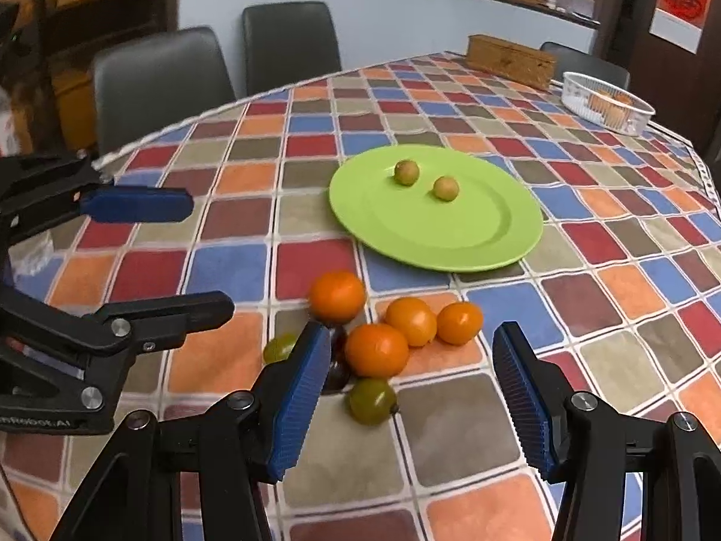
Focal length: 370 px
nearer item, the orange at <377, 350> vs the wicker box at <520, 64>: the orange
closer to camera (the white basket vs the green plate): the green plate
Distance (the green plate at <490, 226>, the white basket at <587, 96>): 577 mm
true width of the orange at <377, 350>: 39 mm
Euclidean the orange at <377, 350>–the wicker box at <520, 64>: 946 mm
